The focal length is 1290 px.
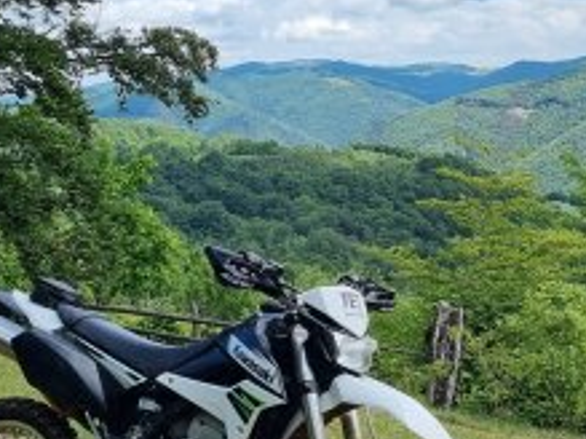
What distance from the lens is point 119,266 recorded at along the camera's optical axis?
2753cm

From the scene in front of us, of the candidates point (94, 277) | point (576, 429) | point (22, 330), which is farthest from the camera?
point (94, 277)

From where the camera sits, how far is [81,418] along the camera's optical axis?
20.0 feet

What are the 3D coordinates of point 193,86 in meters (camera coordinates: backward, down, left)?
(-27.53, -2.77, 2.05)

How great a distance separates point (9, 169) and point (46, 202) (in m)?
0.95

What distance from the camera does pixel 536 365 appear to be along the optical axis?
2255cm

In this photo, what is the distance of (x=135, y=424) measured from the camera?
19.1 feet

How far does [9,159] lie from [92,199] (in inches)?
76.9

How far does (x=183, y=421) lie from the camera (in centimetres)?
564

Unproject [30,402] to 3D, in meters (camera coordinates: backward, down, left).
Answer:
(-6.44, 0.91, 1.29)

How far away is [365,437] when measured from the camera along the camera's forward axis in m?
5.59

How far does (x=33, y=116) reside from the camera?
26.9 metres

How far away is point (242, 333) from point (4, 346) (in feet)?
5.26

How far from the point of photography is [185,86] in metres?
27.4

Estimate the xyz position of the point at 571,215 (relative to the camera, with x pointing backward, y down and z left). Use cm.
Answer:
(-3810, -12, -833)

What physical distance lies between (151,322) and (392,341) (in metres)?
5.68

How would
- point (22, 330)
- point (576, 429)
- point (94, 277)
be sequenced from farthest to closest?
1. point (94, 277)
2. point (576, 429)
3. point (22, 330)

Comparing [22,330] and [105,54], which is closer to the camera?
[22,330]

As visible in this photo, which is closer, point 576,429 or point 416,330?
point 576,429

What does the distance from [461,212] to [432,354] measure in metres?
9.19

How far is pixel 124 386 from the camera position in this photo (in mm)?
5867

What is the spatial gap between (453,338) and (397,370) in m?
1.33
